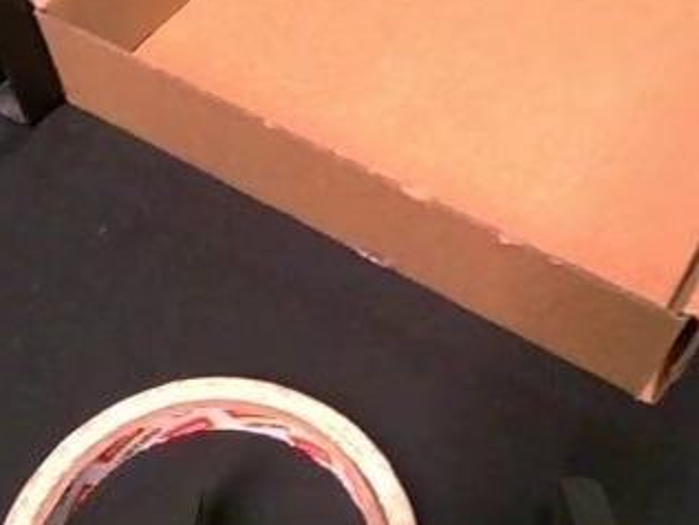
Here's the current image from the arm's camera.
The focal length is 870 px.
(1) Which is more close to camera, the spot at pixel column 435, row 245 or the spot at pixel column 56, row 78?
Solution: the spot at pixel column 435, row 245
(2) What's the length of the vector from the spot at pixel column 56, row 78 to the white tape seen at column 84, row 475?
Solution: about 12.7 cm
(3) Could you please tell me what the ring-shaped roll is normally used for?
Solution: Sticking or sealing things.
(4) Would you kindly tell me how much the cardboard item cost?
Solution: Sorry, the photo can't tell that.
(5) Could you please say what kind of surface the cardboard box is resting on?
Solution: The cardboard box is resting on a dark, plain surface.
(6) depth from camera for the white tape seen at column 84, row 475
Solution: about 20.2 cm
